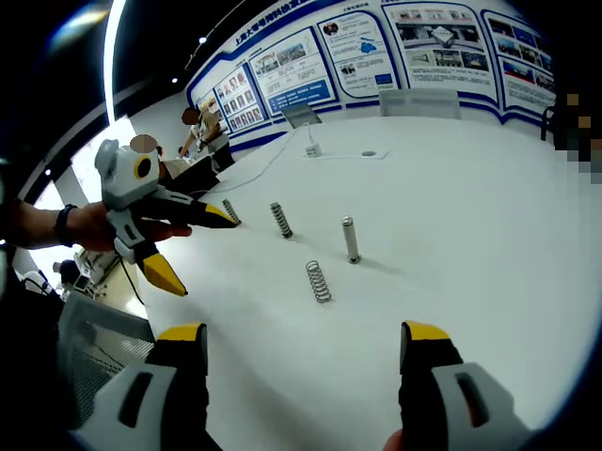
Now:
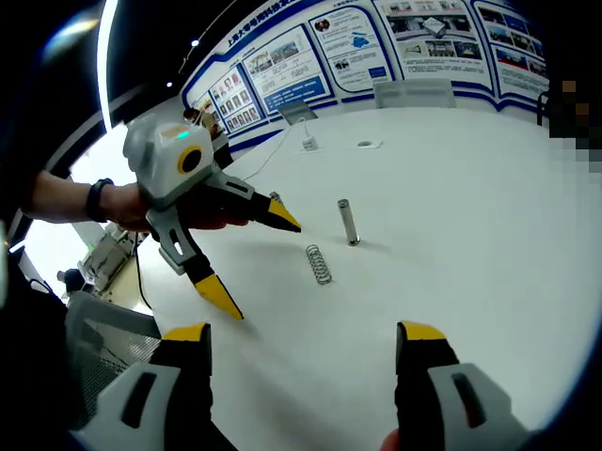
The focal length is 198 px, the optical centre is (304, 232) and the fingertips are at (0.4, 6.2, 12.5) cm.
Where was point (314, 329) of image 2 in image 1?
[313, 345]
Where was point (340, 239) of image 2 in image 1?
[341, 255]
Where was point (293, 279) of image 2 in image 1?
[293, 294]
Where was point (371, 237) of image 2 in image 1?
[372, 254]
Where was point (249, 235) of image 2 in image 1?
[247, 245]
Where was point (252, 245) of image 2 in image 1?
[249, 257]
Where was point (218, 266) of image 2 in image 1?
[214, 275]
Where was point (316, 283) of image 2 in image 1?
[315, 301]
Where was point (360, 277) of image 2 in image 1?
[361, 296]
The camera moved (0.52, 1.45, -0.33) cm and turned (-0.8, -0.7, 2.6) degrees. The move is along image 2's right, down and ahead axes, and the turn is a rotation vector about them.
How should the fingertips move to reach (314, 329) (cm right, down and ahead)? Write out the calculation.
Match in image 1: (313, 345)
Lens distortion: too large to triangulate
Depth: about 16.7 cm
Right of the camera: about 0.9 cm
Down from the camera: about 8.9 cm
From the fingertips = (right, down, depth) - fingertips = (0.9, 8.9, 16.7) - (0.4, 6.2, 12.5) = (0.5, 2.7, 4.2) cm
Between the fingers? no
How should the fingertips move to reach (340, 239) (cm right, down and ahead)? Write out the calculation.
Match in image 1: (341, 255)
Lens distortion: too large to triangulate
Depth: about 24.5 cm
Right of the camera = (x - centre x) * depth / focal length = (340 - 304) * 24.5 / 198 = 4.5 cm
Down from the camera = (y - centre y) * depth / focal length = (239 - 232) * 24.5 / 198 = 0.9 cm
From the fingertips = (right, down, depth) - fingertips = (4.5, 0.9, 24.5) - (0.4, 6.2, 12.5) = (4.1, -5.3, 12.0) cm
Between the fingers? no
